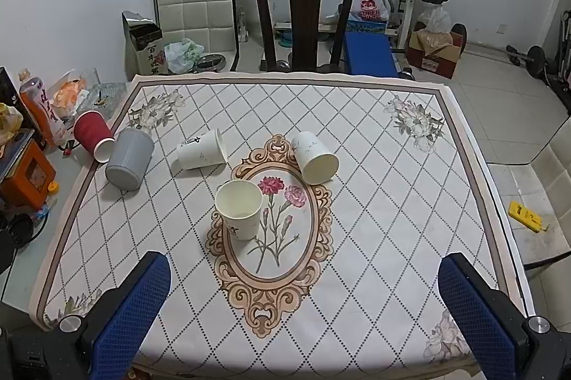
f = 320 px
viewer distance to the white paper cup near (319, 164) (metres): 0.581
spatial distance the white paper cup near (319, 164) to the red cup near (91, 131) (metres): 0.501
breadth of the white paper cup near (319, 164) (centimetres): 6.3
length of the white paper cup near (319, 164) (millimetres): 104
